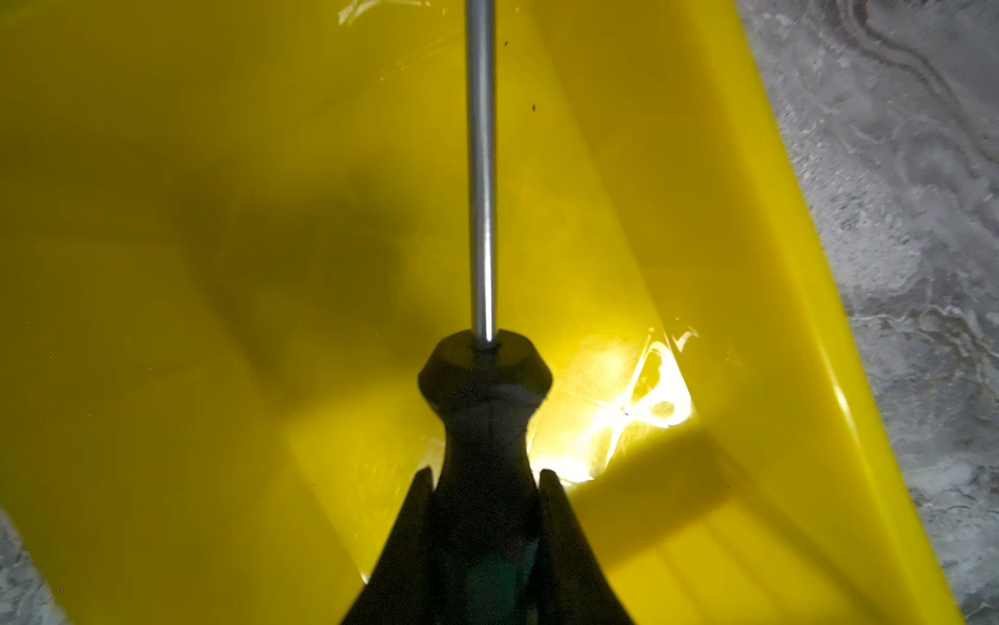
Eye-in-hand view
Projected onto the approach axis, the distance from the fingertips to the bin at pixel (216, 271) comes to 6.5 cm.
Seen from the wrist camera, the screwdriver at pixel (484, 379) is offset from the fingertips by 0.1 cm to the left.
Pointing the fingers straight at the bin at pixel (216, 271) calls for a shift of 10.5 cm to the left and 3.6 cm up.
To bring the jaws onto the screwdriver at pixel (484, 379) vertically in the wrist view, the gripper should travel 4.1 cm up.
